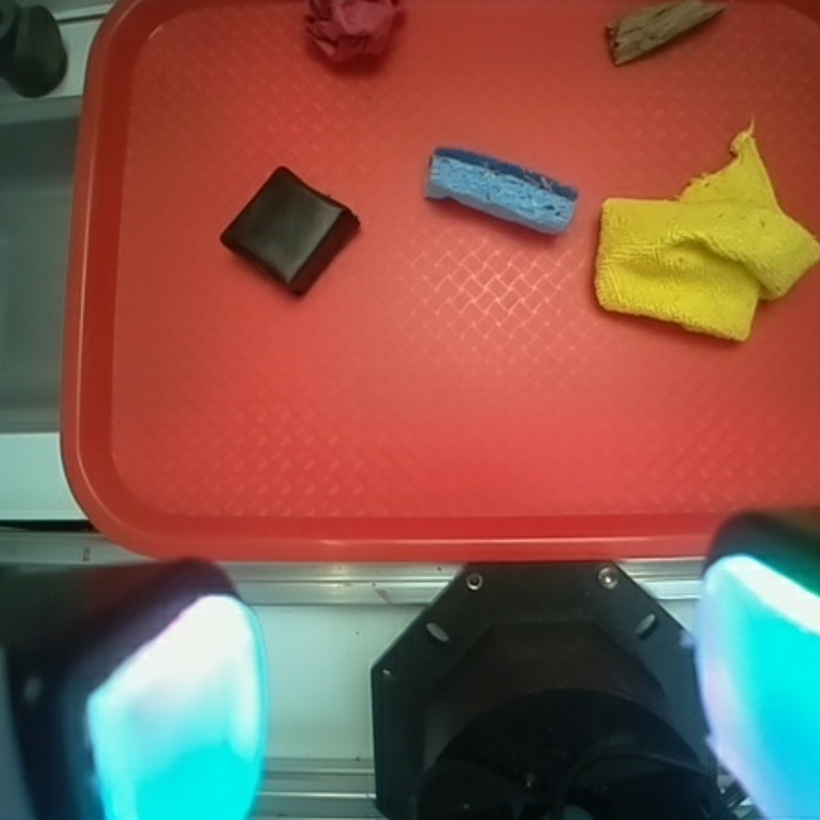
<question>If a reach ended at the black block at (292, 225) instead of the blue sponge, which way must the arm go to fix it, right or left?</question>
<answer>Right.</answer>
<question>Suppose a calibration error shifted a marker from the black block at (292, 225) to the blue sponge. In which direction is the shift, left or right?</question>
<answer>Right.</answer>
